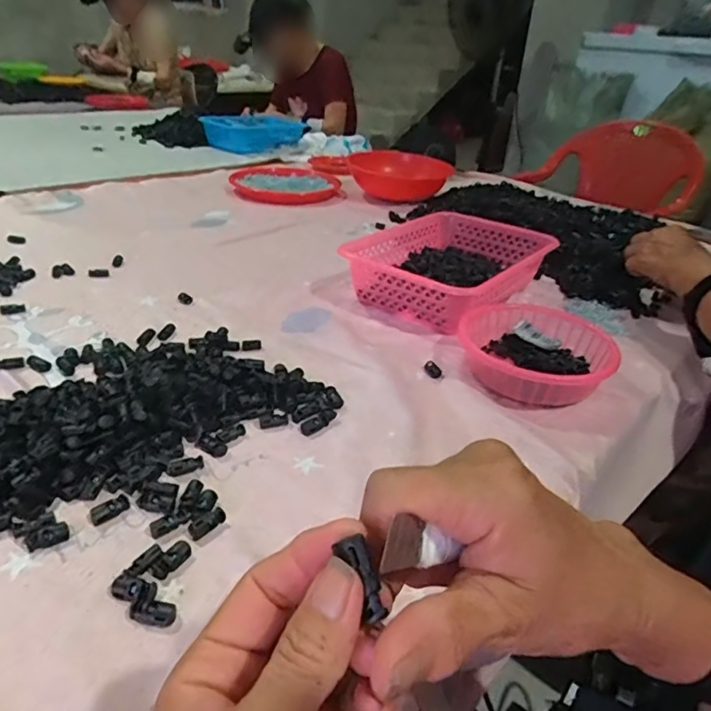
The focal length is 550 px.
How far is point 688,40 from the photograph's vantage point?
1.873m

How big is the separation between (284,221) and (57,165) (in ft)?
2.901

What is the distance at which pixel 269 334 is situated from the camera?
66.0 centimetres

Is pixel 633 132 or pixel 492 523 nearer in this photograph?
pixel 492 523

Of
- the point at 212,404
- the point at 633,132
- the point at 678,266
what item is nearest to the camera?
the point at 212,404

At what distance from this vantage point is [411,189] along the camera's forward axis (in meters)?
1.180

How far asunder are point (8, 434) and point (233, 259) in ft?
1.522

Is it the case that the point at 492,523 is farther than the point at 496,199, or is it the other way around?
the point at 496,199

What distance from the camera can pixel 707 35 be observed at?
1.818 metres

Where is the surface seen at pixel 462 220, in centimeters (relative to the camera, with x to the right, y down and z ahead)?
(17.2, -21.8, 88.1)

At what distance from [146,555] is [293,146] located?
4.407 ft

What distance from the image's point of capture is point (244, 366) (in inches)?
21.53

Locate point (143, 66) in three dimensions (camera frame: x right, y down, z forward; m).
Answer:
(-0.816, -1.110, 2.102)

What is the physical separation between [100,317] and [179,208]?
0.432m

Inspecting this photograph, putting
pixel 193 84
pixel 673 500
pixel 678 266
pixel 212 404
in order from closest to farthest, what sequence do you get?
pixel 212 404, pixel 673 500, pixel 678 266, pixel 193 84

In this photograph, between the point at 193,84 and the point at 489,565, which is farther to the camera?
the point at 193,84

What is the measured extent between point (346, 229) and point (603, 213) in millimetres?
502

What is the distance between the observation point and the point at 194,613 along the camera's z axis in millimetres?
346

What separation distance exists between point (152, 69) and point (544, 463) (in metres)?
2.233

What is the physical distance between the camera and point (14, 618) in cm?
33.7

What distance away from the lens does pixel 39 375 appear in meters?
0.554

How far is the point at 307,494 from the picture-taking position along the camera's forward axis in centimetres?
44.7

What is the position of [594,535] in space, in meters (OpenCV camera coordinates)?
(0.101, 0.076, 0.230)
